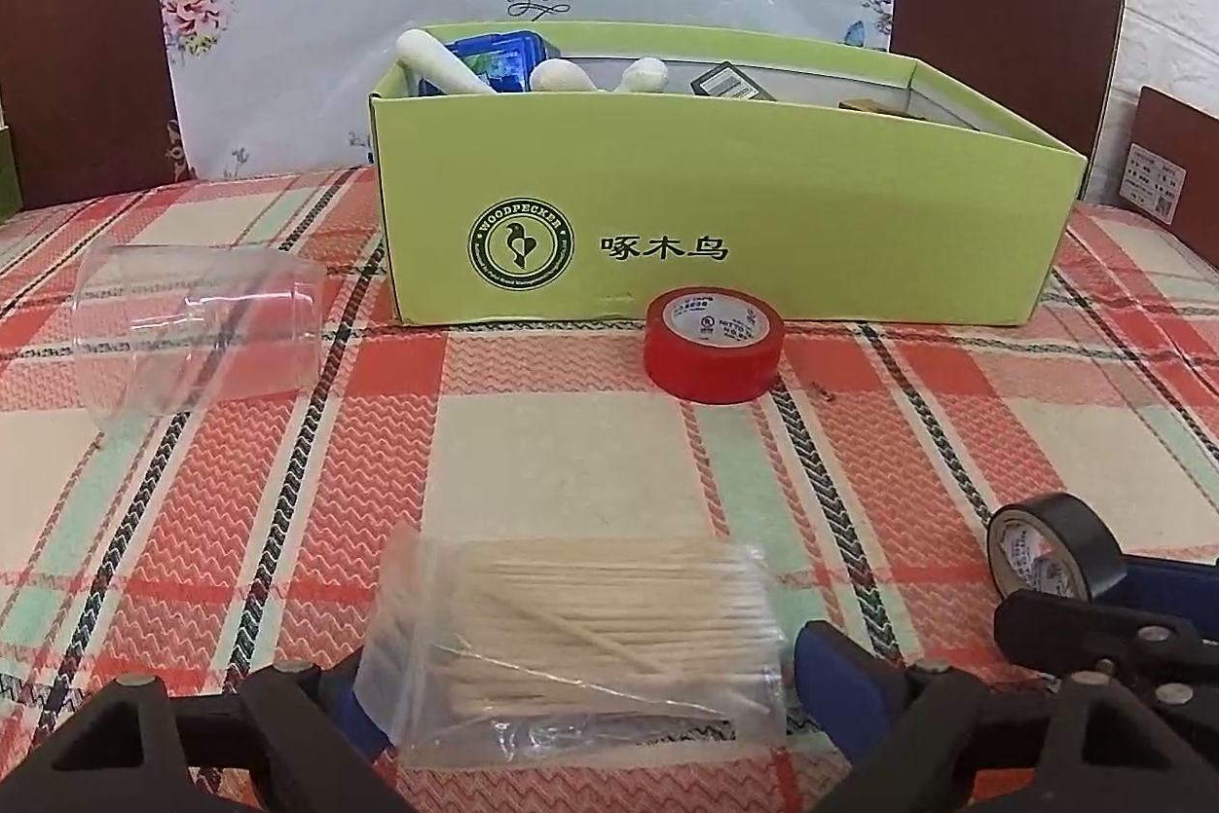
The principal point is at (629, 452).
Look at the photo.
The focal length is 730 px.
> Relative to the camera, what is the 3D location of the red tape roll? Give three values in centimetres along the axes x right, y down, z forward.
(3.2, -3.3, 22.2)
